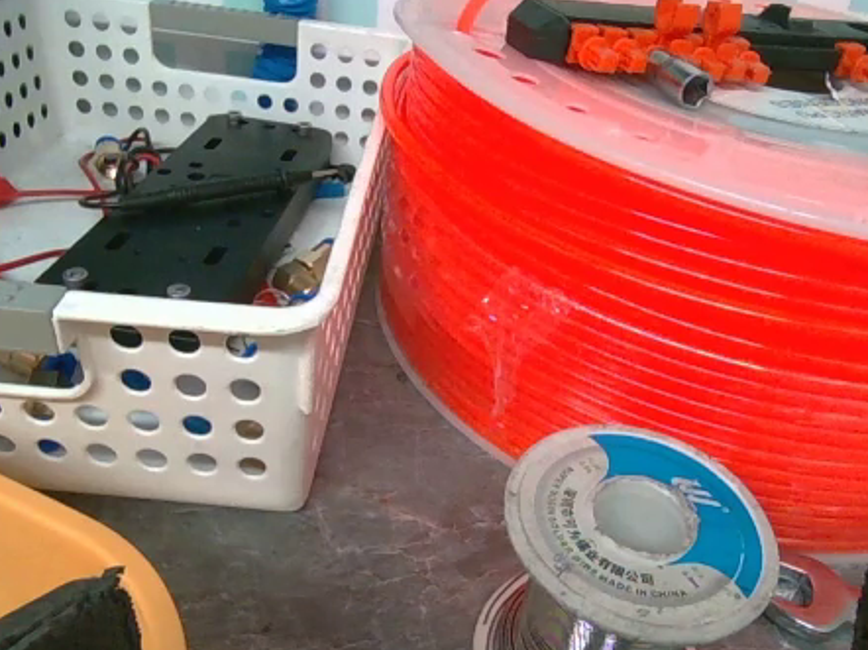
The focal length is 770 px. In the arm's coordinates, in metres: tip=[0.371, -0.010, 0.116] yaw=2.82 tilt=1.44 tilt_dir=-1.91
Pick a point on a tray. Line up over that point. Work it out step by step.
Tray: at (287, 405)
Where the gripper would land: below the picture
Offset right in the picture ≈ -0.045 m
Offset up in the picture ≈ 0.100 m
Picture right, in the arm's axes = (cos(yaw), sin(yaw)) = (cos(2.82), sin(2.82)) = (-0.949, 0.316)
Picture up, in the arm's axes = (-sin(yaw), cos(yaw)) = (-0.316, -0.949)
Move = offset right × picture right + offset up × picture up = -0.045 × (-0.949, 0.316) + 0.100 × (-0.316, -0.949) = (0.011, -0.109) m
Goal = tip + move = (0.371, -0.010) + (0.011, -0.109) = (0.382, -0.119) m
Length of the move = √(0.011² + (-0.109)²) = 0.110 m
Lined up before moving (within 0.02 m)? 0.110 ≥ 0.02, so no
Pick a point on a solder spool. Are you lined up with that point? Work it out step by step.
Solder spool: at (629, 603)
Where the gripper would land: below the picture
Offset right in the picture ≈ 0.038 m
Offset up in the picture ≈ 0.038 m
Picture right, in the arm's axes = (cos(yaw), sin(yaw)) = (cos(2.82), sin(2.82)) = (-0.949, 0.316)
Picture up, in the arm's axes = (-sin(yaw), cos(yaw)) = (-0.316, -0.949)
Move = offset right × picture right + offset up × picture up = 0.038 × (-0.949, 0.316) + 0.038 × (-0.316, -0.949) = (-0.048, -0.024) m
Goal = tip + move = (0.371, -0.010) + (-0.048, -0.024) = (0.323, -0.034) m
Length of the move = √((-0.048)² + (-0.024)²) = 0.054 m
Lined up (within 0.02 m)? 0.054 ≥ 0.02, so no
